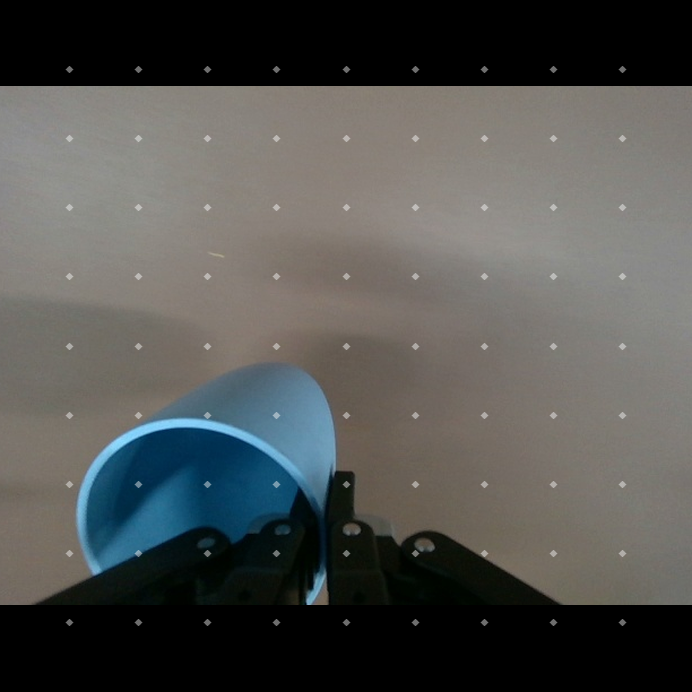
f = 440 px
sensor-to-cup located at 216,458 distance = 7.9 in
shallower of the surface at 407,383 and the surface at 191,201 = the surface at 191,201
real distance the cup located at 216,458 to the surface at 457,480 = 10.6 in
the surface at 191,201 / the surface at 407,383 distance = 8.3 in
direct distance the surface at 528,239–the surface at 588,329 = 4.3 in
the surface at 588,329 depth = 15.4 in
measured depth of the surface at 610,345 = 15.8 in
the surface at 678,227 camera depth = 15.0 in
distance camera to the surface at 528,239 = 13.9 in
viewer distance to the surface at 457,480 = 15.8 in
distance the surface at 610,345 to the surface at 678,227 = 4.7 in
